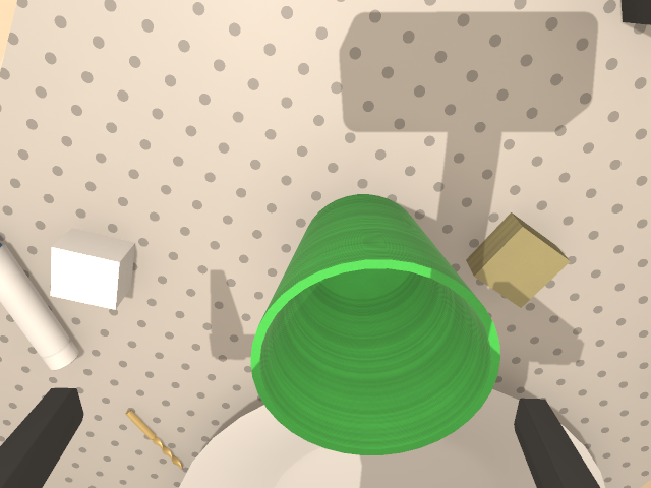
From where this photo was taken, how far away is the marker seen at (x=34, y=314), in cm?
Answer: about 24.3 cm
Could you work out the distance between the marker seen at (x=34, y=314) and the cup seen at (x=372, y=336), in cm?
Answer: about 16.4 cm
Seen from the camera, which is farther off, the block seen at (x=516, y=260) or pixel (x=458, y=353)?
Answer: the block seen at (x=516, y=260)
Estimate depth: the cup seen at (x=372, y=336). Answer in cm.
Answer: about 22.6 cm
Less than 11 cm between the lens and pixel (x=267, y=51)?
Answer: no
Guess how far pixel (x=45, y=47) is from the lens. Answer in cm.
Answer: about 20.1 cm
